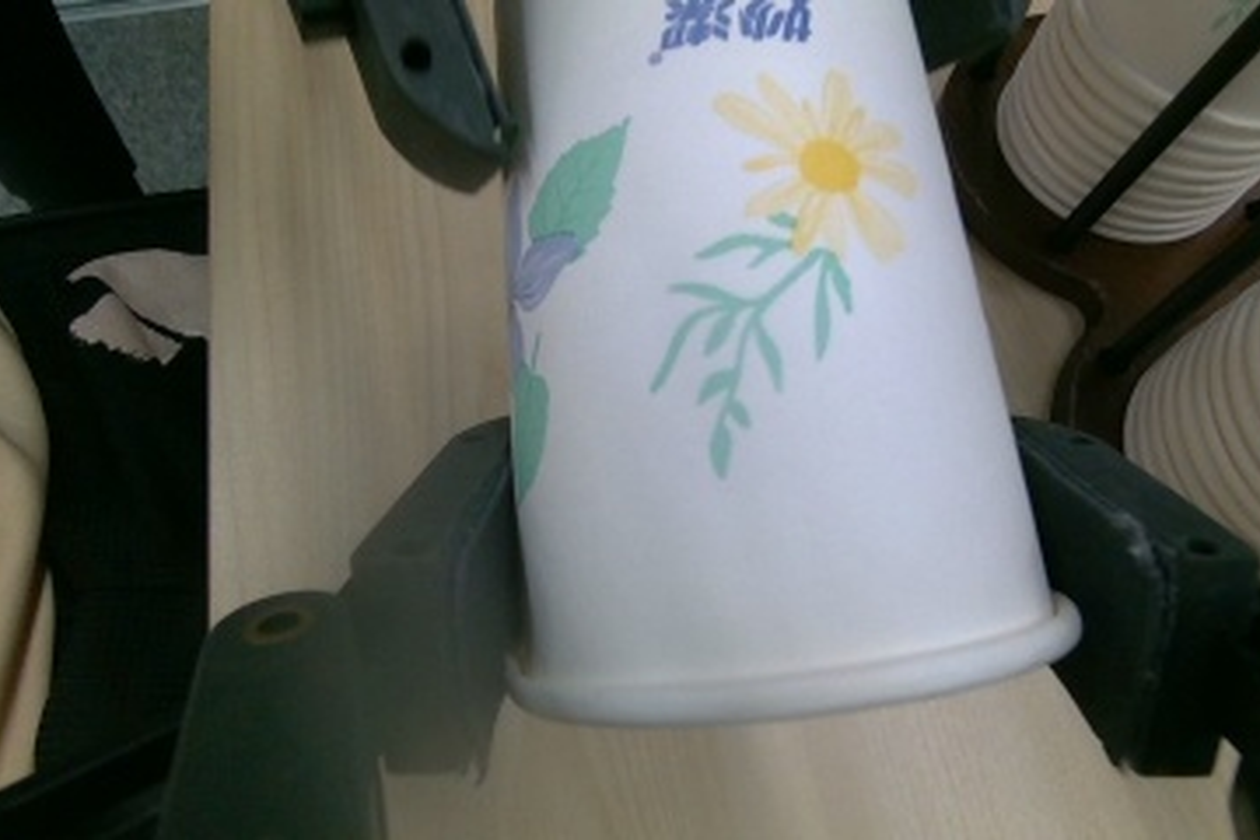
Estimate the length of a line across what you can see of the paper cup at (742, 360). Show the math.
Physical size ≈ 4.1 cm
Endpoints: (516, 363), (992, 358)
Size in pixels = √((992 - 516)² + (363 - 358)²) = 476 px
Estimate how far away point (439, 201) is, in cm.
21.9
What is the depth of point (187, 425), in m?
0.262
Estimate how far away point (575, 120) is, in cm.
6.5
